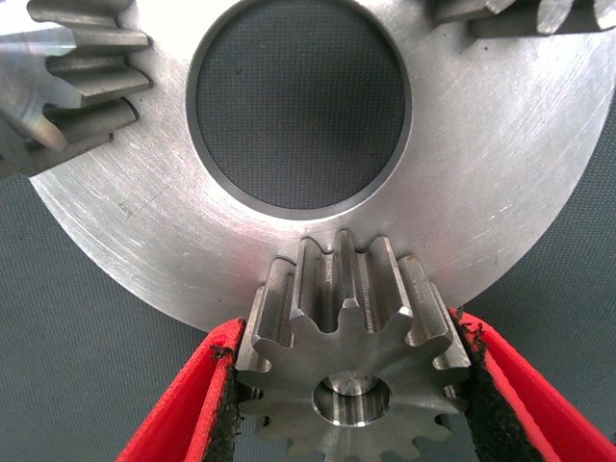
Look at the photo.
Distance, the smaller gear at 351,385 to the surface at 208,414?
3.3 cm

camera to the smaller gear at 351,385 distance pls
8.3 cm

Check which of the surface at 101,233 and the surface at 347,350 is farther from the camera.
the surface at 101,233

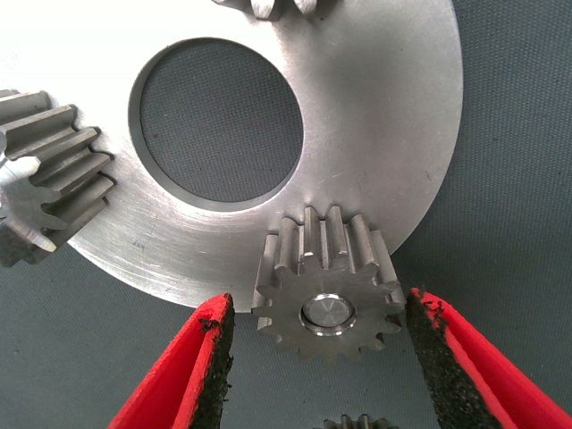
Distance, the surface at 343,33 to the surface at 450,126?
4.0 cm

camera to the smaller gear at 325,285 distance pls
8.7 cm

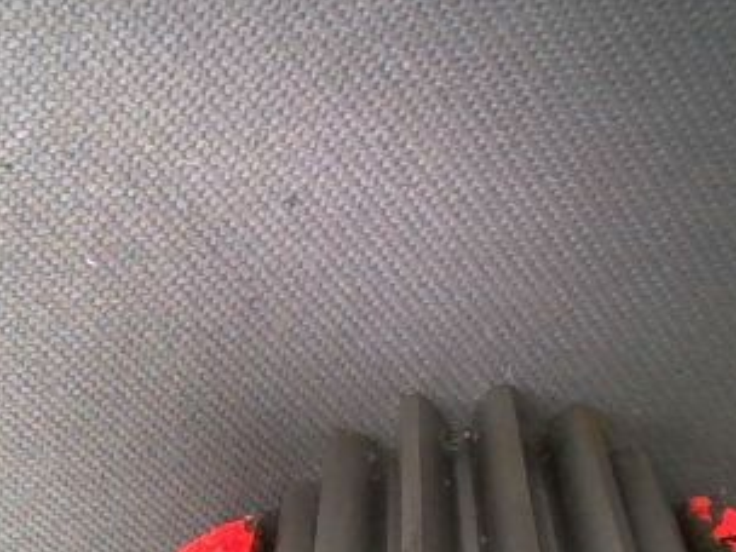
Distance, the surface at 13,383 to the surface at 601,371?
5.6 cm

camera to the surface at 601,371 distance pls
8.7 cm

